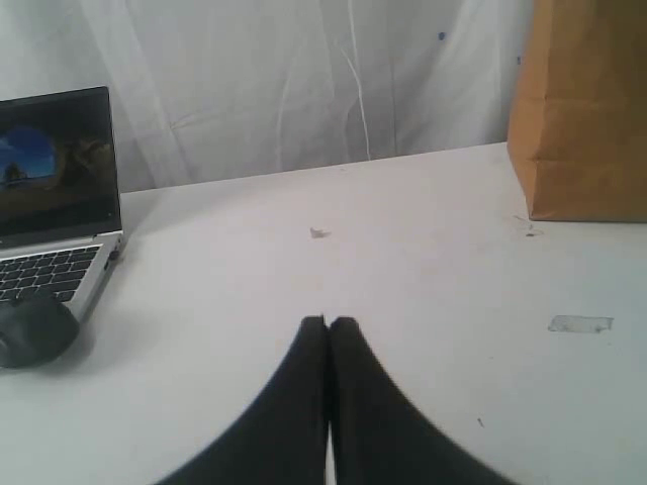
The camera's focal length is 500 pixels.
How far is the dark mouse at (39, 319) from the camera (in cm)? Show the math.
True size ~ 7.3 cm
Opposite edges: (39, 289), (39, 365)
Size in the image = 365 - 289 = 76 px
Distance = focal length * true size / size in the image = 500 * 7.3 / 76 = 48.0 cm
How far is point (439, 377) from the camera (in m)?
0.390
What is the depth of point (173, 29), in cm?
74.4
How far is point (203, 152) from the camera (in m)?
0.845
